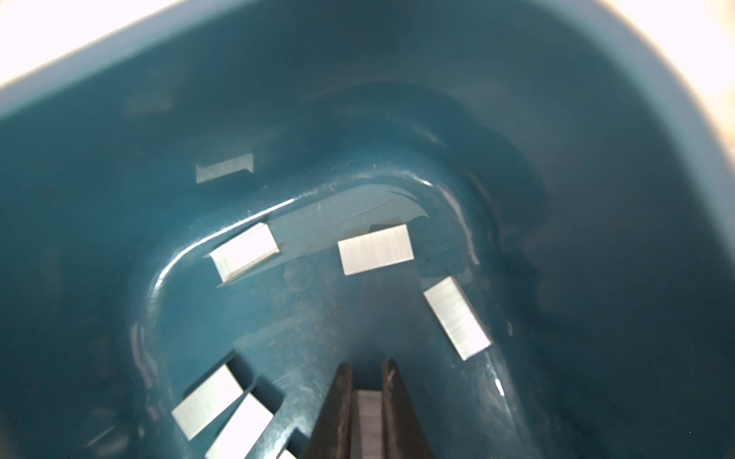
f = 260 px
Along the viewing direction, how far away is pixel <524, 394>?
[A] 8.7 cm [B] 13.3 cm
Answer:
[A]
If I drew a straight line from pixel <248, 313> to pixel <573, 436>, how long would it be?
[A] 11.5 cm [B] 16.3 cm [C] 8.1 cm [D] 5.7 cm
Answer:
[A]
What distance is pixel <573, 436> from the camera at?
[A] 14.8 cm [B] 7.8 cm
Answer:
[B]
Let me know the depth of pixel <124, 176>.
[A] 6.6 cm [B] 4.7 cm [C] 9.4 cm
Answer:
[A]
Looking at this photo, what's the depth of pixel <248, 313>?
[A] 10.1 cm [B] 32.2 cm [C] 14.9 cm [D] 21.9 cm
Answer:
[A]
